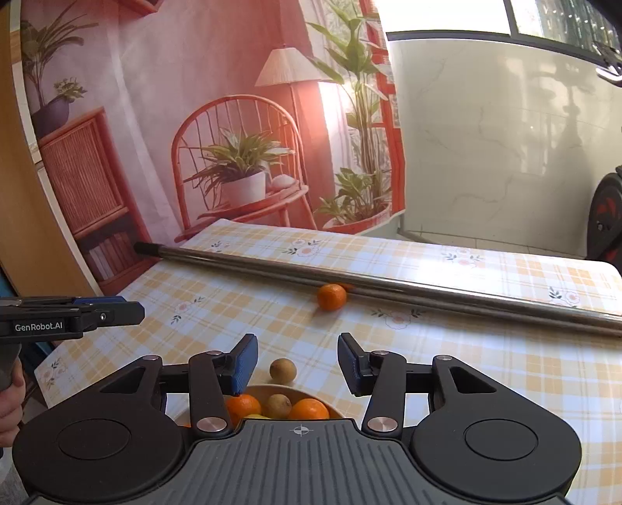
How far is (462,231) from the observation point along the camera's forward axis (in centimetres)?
126.0

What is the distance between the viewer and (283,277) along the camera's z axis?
0.43m

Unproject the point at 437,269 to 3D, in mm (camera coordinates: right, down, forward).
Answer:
(209, -4, 396)

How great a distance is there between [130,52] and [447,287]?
863 mm

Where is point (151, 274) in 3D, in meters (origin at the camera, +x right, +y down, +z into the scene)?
(-0.302, 0.005, 0.552)

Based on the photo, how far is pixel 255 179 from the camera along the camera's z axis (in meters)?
0.83

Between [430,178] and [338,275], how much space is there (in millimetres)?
1091

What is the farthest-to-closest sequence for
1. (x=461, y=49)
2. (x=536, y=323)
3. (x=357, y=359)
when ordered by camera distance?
(x=461, y=49), (x=536, y=323), (x=357, y=359)

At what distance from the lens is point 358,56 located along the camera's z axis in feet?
2.67

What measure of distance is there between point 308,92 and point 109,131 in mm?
601

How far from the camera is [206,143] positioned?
718mm

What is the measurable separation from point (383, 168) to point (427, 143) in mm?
303

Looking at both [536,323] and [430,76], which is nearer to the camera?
[536,323]

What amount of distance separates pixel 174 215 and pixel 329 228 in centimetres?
55.8

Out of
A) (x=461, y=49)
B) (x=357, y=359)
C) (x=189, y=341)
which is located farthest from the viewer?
(x=461, y=49)

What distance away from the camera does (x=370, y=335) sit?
32.1 centimetres

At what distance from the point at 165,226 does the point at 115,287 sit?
233 millimetres

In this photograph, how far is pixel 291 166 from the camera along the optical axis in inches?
34.69

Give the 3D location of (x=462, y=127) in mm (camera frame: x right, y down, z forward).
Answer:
(725, -631, 1006)

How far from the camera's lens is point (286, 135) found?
32.50 inches

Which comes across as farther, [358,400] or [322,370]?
[322,370]

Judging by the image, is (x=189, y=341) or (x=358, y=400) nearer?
(x=358, y=400)

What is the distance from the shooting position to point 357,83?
2.833ft
